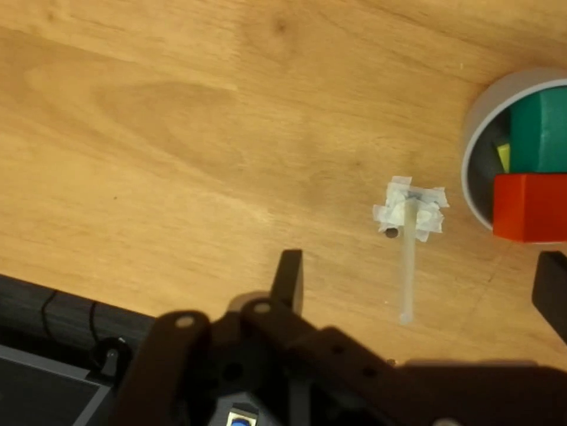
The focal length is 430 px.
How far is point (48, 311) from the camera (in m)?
1.538
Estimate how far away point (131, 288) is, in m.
0.372
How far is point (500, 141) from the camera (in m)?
0.244
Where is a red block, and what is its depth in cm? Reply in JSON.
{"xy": [541, 206], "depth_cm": 19.8}
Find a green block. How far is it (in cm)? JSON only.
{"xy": [553, 129], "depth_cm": 19.2}
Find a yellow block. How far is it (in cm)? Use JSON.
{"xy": [504, 157], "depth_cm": 23.5}
